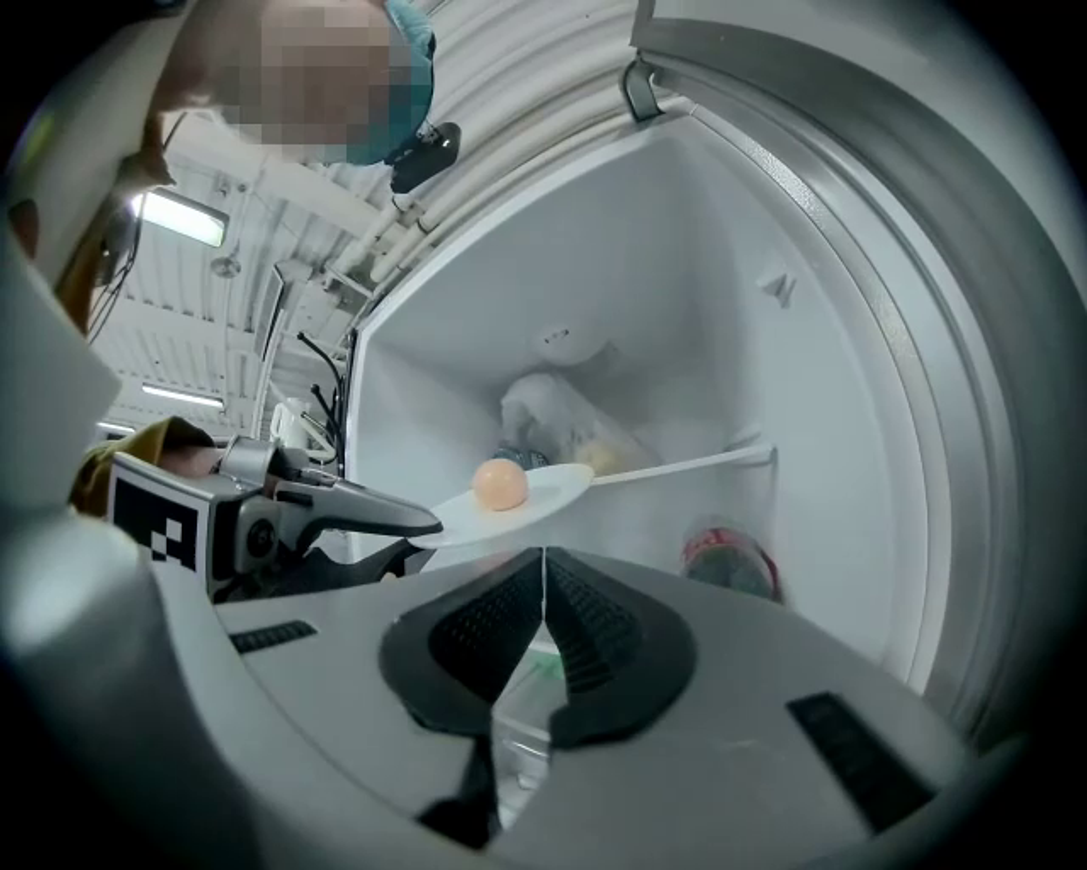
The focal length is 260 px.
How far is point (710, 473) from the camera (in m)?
0.42
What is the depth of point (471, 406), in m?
0.45
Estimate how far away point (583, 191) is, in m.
0.16
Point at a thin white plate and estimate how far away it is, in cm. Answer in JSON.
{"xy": [556, 485], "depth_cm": 21.1}
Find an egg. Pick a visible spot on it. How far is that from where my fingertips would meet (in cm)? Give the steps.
Where the fingertips would meet: pixel (528, 549), depth: about 10.7 cm
Egg: pixel (500, 485), depth: about 19.2 cm
Forward = object depth - fingertip depth = 19.2 - 10.7 = 8.5 cm
Right of the fingertips: about -2.7 cm
Down from the fingertips: about -1.0 cm
Total distance = sqrt(forward^2 + right^2 + down^2) = sqrt(8.5^2 + (-2.7)^2 + (-1.0)^2) = 9.0 cm
